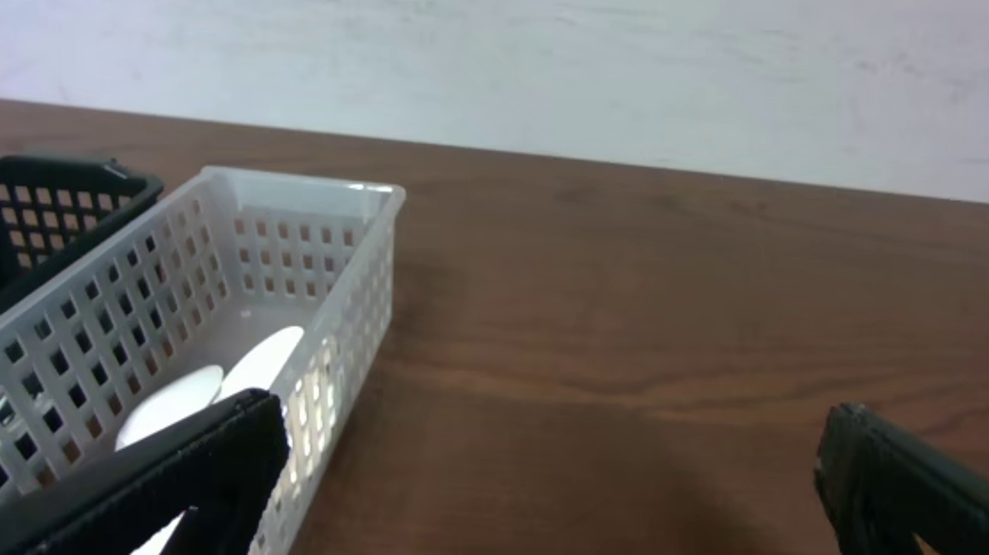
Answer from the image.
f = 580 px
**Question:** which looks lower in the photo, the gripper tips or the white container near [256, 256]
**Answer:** the gripper tips

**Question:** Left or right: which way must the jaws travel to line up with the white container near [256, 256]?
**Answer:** left

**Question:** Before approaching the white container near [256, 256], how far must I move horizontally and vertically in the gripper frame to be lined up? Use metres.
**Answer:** 0.183 left, then 0.089 down

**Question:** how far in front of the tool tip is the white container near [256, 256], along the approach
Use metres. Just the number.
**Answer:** 0.244

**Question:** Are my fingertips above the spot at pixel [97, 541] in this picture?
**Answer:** yes

